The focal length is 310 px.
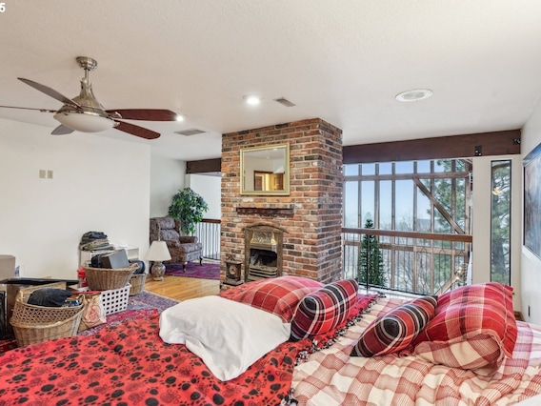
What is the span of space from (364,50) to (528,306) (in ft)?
10.7

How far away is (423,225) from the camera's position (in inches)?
274

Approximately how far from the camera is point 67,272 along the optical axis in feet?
14.0

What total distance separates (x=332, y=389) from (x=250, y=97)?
2378 mm

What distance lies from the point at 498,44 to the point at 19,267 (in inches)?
198

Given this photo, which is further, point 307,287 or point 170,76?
point 170,76

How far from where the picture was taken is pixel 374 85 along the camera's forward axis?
8.30 feet

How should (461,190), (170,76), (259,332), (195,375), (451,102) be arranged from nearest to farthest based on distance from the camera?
(195,375) → (259,332) → (170,76) → (451,102) → (461,190)

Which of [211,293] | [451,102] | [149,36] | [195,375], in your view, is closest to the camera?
[195,375]

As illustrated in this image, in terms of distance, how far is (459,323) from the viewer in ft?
4.58

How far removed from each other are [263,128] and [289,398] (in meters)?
3.33

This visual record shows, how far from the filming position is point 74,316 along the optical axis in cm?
261

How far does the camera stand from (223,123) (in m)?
3.80

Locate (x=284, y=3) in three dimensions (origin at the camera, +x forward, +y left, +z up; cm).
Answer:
(149, -6, 95)

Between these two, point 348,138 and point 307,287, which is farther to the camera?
point 348,138

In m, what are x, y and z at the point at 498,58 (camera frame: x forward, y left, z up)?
(2.06, -1.49, 0.94)

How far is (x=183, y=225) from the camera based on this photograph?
6.97 metres

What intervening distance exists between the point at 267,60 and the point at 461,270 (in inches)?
181

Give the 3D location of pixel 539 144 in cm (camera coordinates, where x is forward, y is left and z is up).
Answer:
(266, -226, 49)

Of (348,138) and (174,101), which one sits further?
(348,138)

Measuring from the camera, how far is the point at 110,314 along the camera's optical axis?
3.55m

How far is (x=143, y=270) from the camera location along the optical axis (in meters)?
4.40

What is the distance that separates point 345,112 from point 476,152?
211 centimetres
